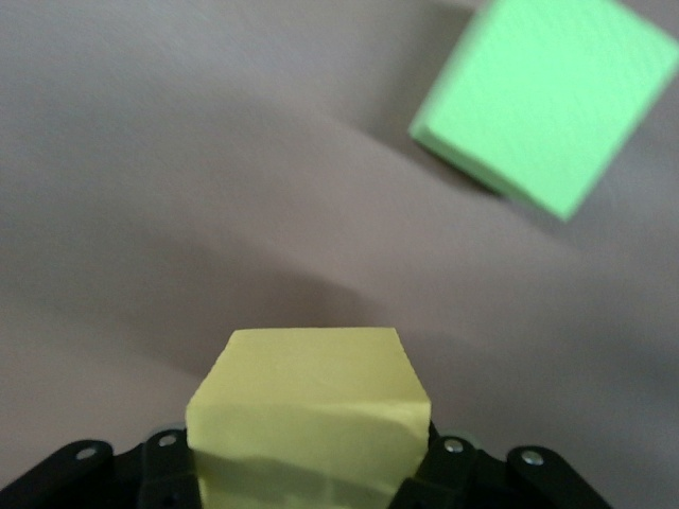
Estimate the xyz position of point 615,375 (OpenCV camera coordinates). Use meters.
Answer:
(0.144, 0.062, 0.215)

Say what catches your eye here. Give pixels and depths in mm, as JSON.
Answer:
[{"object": "green cube", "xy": [546, 101], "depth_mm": 129}, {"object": "yellow block", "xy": [309, 415], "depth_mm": 102}]

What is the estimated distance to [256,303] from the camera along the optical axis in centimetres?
21.3

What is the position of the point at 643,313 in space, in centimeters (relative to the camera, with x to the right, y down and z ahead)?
(15.1, 2.7, 20.5)

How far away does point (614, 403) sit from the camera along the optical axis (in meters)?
0.219

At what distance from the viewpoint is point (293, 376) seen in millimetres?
117

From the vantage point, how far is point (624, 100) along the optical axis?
0.127 meters

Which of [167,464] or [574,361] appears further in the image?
[574,361]

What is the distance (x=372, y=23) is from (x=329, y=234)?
95 mm

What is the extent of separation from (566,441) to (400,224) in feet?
0.509

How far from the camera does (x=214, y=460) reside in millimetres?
105

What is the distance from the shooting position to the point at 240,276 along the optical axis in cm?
20.9

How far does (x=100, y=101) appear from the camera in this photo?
0.189m

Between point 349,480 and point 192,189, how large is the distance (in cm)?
14.9

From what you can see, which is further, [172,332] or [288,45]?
[172,332]

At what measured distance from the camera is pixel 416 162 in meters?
0.191

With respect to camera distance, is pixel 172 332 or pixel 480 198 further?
pixel 172 332

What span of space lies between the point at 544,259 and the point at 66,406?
0.897ft
